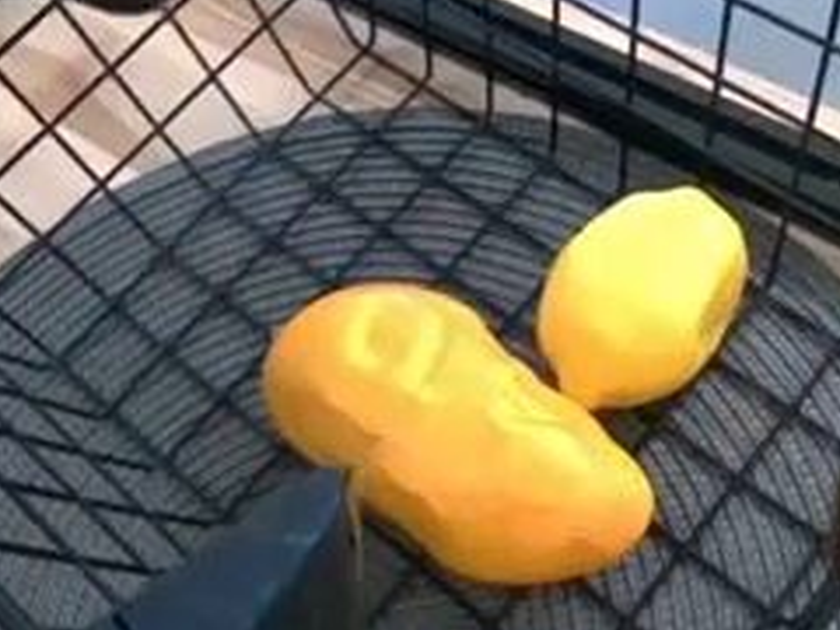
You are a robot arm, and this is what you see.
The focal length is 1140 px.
> What is the distance between the small yellow lemon at column 642, row 288 and the orange mango at column 449, row 435, measured point to point, in cm? Answer in JSON.
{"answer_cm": 6.7}
> Estimate the small yellow lemon's real width, not how big it looks in the image. (Unit: cm) Answer in JSON.
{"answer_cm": 6.8}
